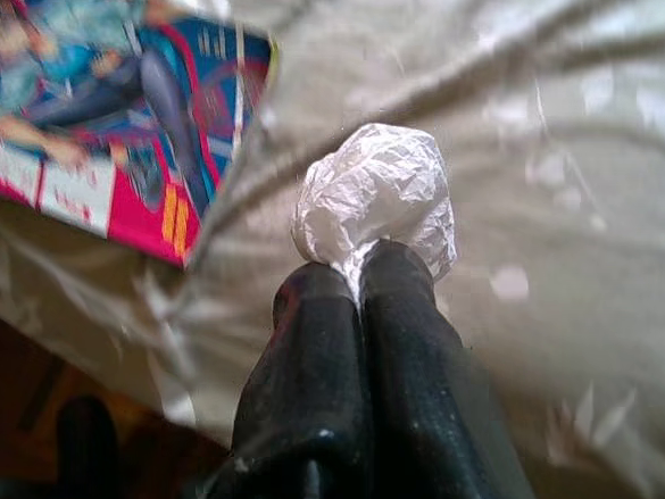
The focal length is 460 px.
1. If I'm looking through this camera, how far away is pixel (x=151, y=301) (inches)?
11 inches.
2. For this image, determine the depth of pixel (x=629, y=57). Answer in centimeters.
29 centimeters.
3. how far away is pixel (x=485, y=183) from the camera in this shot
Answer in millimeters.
277 millimeters.
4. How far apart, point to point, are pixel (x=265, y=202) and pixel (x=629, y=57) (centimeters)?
25 centimeters.
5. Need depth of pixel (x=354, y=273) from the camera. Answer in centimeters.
9 centimeters.
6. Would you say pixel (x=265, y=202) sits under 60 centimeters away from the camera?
Yes.
